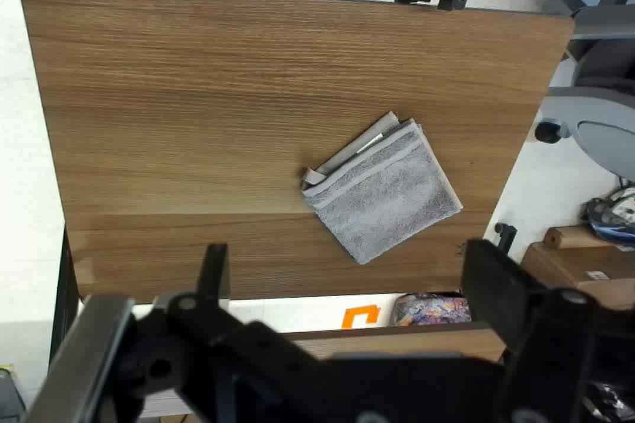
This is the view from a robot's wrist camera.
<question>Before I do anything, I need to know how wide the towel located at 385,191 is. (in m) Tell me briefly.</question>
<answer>Around 0.177 m across.</answer>
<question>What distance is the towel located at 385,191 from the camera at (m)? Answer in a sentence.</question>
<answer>It's roughly 0.612 m from the lens.</answer>
